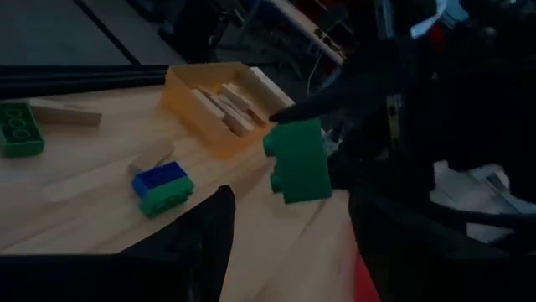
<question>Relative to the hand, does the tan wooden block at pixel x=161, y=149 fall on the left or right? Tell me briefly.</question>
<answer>From what I can see, left.</answer>
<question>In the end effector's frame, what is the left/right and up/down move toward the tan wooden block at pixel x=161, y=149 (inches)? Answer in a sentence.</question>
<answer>Move 6.8in to the left and 3.0in down.</answer>
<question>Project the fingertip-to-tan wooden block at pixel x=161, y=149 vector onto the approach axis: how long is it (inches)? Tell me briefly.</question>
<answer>Approx. 11.0in.</answer>
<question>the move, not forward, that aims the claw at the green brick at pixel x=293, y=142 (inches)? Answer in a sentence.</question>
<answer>I'd say 0.0in to the left and 0.9in up.</answer>
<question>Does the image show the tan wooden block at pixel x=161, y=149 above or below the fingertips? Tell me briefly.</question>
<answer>In the image, the tan wooden block at pixel x=161, y=149 is above the fingertips.</answer>
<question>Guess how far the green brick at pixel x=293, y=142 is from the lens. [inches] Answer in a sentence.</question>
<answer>I'd estimate 4.2in.</answer>
